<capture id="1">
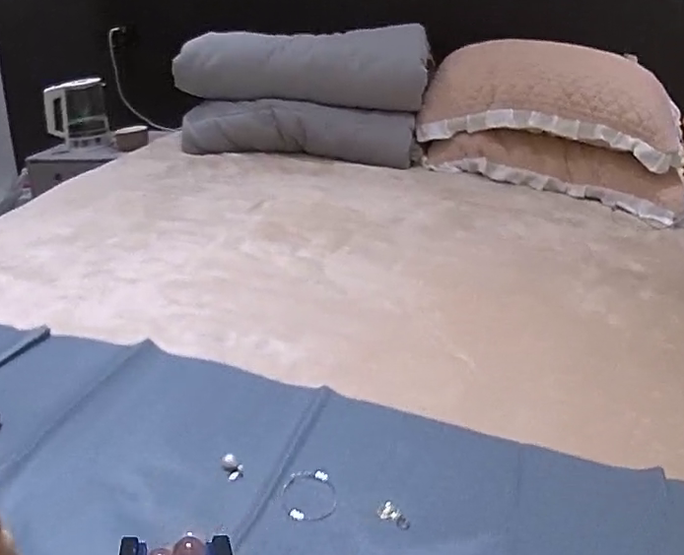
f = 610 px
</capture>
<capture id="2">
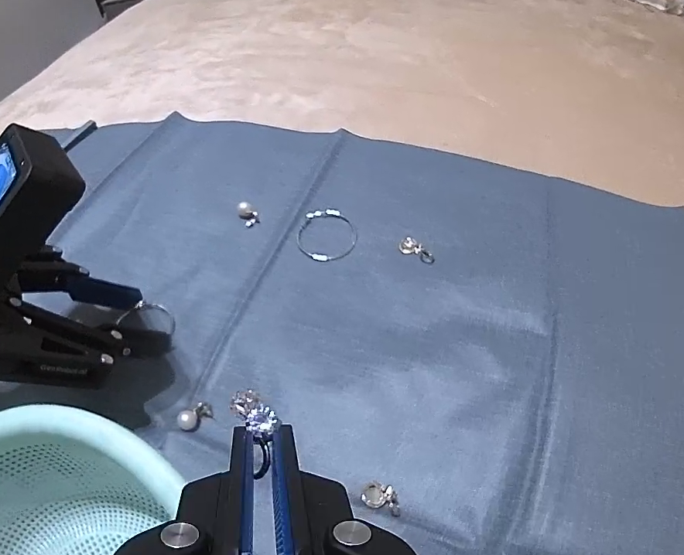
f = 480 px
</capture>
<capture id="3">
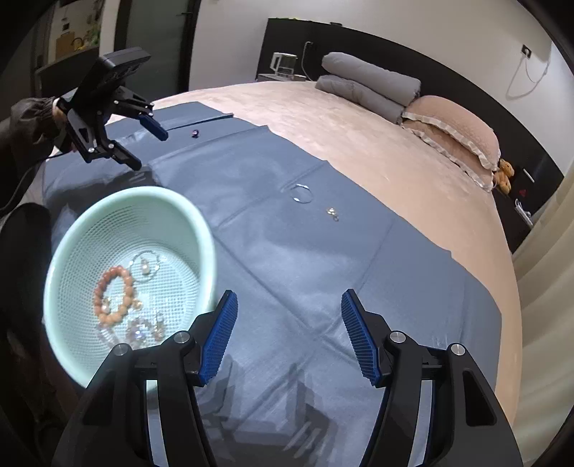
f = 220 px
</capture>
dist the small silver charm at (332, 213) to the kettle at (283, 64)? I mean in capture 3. It's about 70 inches.
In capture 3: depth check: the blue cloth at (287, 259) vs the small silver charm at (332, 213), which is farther The small silver charm.
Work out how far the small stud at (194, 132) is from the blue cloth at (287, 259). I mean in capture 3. Approximately 15 inches.
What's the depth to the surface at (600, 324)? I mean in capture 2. 11 inches from the camera.
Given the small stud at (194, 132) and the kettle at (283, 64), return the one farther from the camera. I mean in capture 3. That's the kettle.
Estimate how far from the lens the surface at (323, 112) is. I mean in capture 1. Approximately 56 inches.
